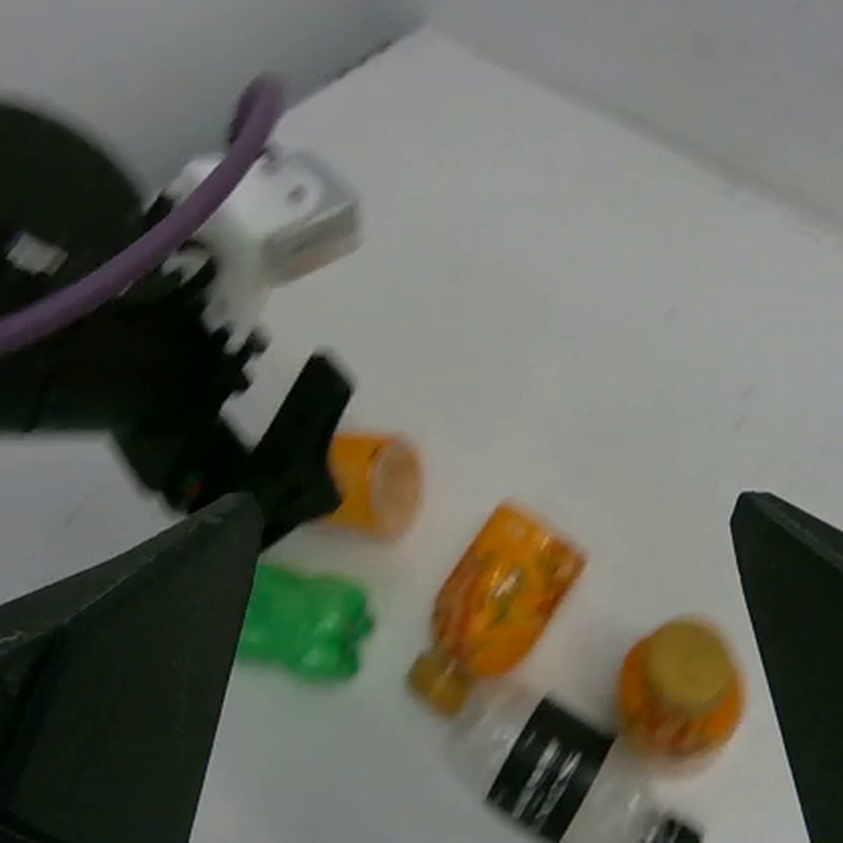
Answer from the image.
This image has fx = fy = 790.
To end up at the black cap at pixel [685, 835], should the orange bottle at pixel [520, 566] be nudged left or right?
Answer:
Right
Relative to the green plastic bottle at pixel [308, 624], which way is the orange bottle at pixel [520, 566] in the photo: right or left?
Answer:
Right
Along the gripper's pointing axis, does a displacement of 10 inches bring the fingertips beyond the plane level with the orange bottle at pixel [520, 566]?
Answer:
Yes
